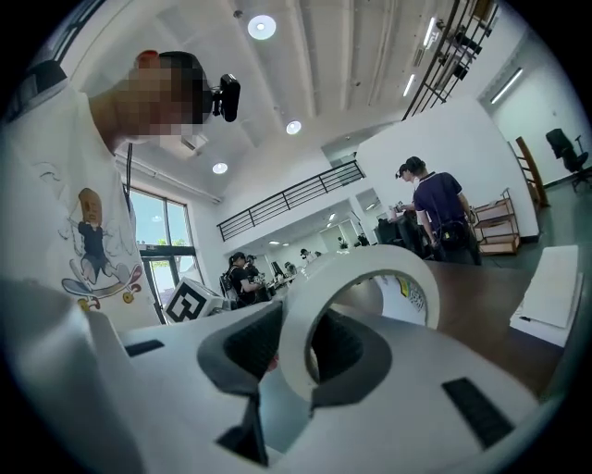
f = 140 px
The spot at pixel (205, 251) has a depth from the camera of 4.77m.
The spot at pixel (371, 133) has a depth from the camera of 5.39m.
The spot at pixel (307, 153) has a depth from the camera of 5.51m.
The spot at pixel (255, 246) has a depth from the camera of 6.15m.
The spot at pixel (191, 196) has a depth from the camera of 4.98m.
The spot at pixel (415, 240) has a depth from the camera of 2.05m.
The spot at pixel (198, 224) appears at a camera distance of 4.92m.
